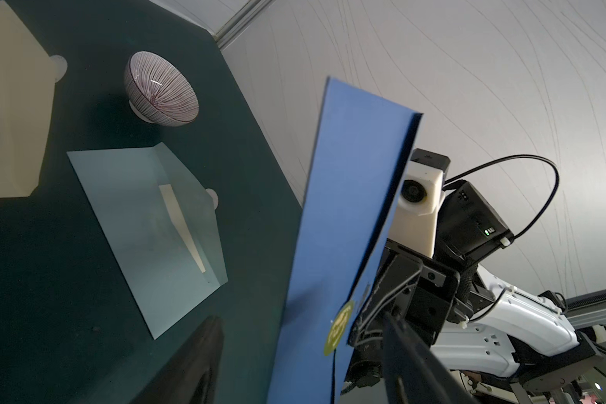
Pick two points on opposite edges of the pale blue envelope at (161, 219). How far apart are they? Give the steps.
Physical size ≈ 21.7 cm
Opposite edges: (128, 148), (200, 302)
Apparent size = √((200 − 128)² + (302 − 148)²) = 170 px
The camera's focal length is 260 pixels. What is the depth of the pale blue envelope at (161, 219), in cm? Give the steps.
Depth = focal length × physical size ÷ apparent size = 260 × 21.7 ÷ 170 = 33.2 cm
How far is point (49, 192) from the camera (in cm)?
25.9
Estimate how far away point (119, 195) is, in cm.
31.7
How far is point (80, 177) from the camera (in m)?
0.29
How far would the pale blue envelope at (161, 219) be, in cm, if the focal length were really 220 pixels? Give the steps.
Depth = focal length × physical size ÷ apparent size = 220 × 21.7 ÷ 170 = 28.1 cm
